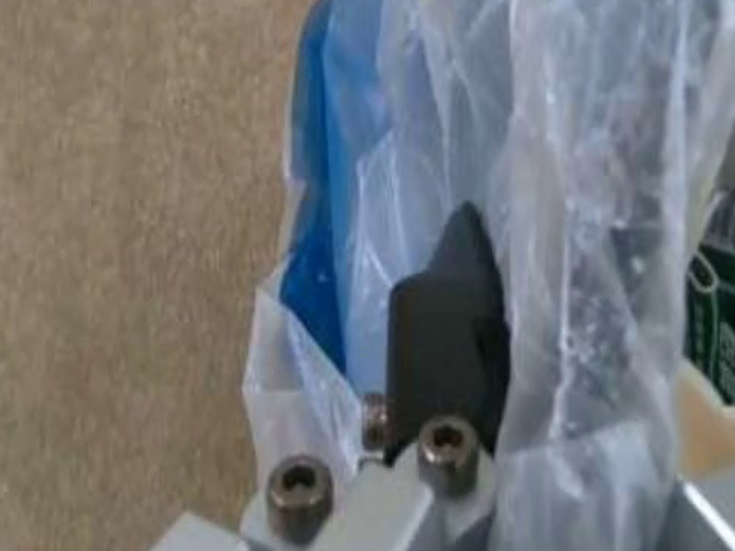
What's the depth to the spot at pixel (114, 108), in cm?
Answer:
Estimated at 49.8 cm.
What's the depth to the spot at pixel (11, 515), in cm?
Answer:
Estimated at 41.0 cm.
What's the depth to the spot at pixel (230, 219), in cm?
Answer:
Estimated at 47.7 cm.
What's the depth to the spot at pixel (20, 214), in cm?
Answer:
Estimated at 46.9 cm.
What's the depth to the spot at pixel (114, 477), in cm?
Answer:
Estimated at 42.0 cm.
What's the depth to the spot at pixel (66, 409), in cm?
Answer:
Estimated at 43.1 cm.
